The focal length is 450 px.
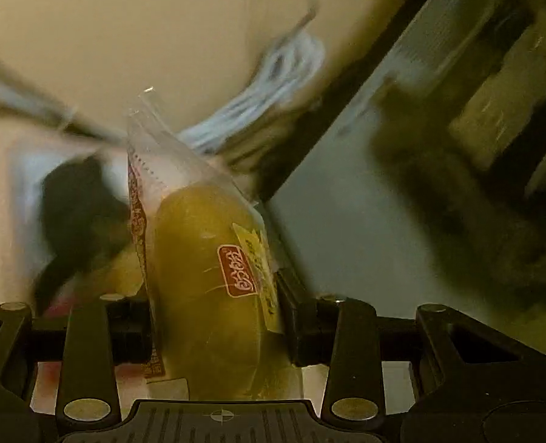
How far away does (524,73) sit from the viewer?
0.287 metres

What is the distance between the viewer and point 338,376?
0.075m

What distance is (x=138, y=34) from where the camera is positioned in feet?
1.177

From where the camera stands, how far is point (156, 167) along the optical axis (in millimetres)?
136

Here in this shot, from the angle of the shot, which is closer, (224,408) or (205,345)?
(224,408)

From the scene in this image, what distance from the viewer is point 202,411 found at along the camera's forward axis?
2.59 inches

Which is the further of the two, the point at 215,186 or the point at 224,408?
the point at 215,186

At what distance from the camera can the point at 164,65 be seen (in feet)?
1.302

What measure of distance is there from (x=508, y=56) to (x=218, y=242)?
29.2 cm

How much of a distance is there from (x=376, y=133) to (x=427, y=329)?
1.259 feet

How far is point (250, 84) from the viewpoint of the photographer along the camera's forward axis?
45.6 centimetres

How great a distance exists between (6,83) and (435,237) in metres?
0.392

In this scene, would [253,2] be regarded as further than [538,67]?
Yes

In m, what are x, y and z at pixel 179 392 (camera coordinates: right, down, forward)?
(-0.022, 0.043, 0.105)

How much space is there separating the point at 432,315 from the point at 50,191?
0.281m

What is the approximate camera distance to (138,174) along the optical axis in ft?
0.453

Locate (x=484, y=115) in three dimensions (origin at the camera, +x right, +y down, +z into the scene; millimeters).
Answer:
(162, -75, 312)

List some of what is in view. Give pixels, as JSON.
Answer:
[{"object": "clear-wrapped yellow-green pastry", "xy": [212, 284]}]
